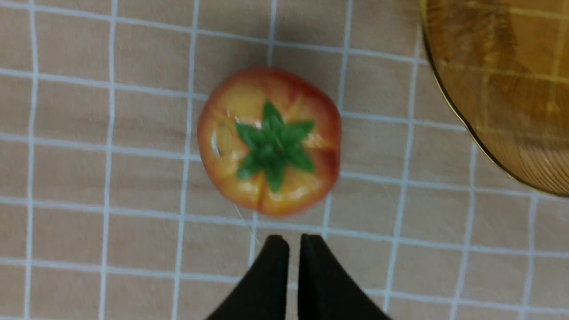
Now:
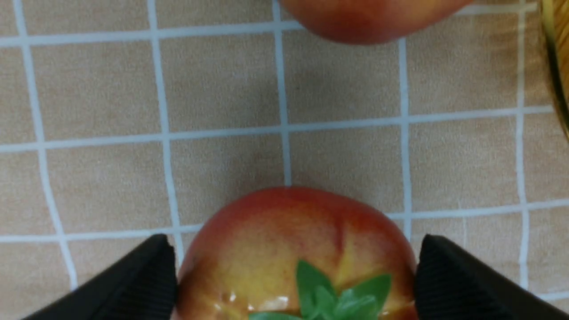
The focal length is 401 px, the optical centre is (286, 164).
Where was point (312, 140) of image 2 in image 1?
[288, 53]
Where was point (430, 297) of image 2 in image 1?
on the gripper
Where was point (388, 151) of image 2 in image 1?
[334, 69]
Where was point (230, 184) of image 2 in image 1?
[231, 70]
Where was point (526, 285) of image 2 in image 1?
[407, 173]
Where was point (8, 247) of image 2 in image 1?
[73, 84]
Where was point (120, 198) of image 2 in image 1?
[157, 66]
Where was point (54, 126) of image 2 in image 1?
[125, 9]
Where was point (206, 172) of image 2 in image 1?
[218, 59]
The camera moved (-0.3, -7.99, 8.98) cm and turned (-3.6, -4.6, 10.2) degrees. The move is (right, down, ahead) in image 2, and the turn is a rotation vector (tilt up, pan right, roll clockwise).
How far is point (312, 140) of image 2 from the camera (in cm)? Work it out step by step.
In image 1: (288, 53)
Lens distortion: small
Corrected for the turn = (288, 53) rotated by (3.6, 4.6, -10.2) degrees = (298, 24)
Shift in y = 24 - 140 = -116 px
Pixels from centre = 24 - 164 = -140 px
Depth = (focal length * move down - pixels from centre * move ahead) / shift = (401 * (-7.99) - (-140) * 8.98) / (-116) = (-3203.99 - (-1257.2)) / (-116) = -1946.79 / (-116) = 16.8 cm
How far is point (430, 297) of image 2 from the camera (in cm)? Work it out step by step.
In image 1: it moves with the camera, so can't triangulate
Depth by eye ≈ 10.8 cm
